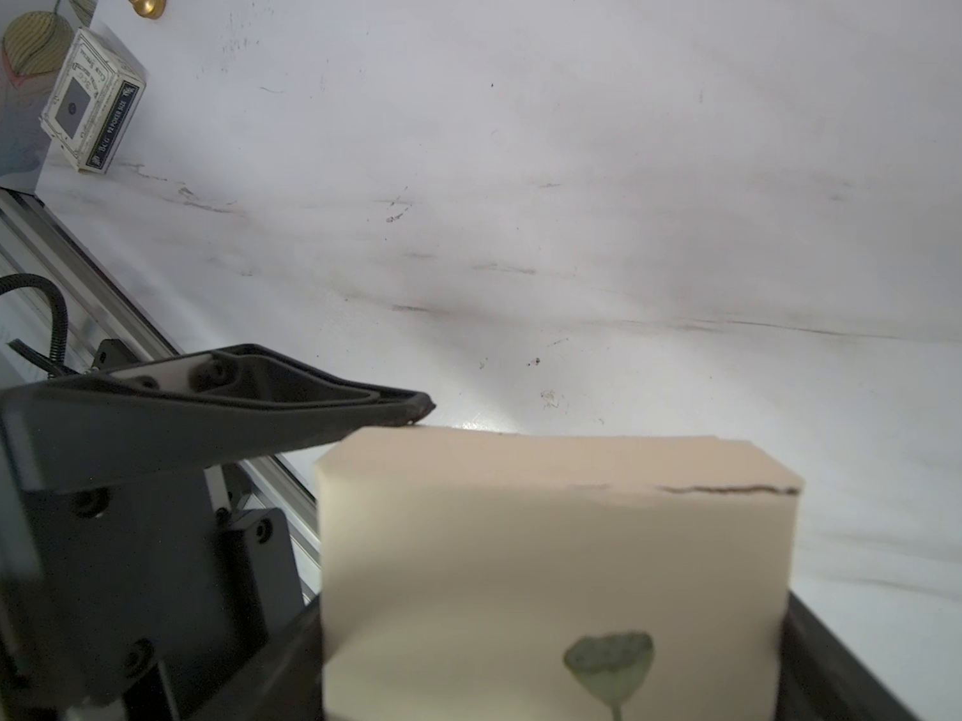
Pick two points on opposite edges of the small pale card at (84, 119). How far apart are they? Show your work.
Actual size ≈ 9.4 cm
Opposite edges: (68, 159), (113, 53)
Size in the image = sqrt((113 - 68)^2 + (159 - 53)^2) = 115 px
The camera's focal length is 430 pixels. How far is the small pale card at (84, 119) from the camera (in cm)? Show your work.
Distance = focal length * actual size / size in the image = 430 * 9.4 / 115 = 35.1 cm
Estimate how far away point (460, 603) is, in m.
0.076
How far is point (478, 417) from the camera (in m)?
0.297
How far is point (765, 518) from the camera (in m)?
0.073
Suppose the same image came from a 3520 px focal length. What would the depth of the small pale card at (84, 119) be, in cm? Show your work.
Distance = focal length * actual size / size in the image = 3520 * 9.4 / 115 = 287.7 cm
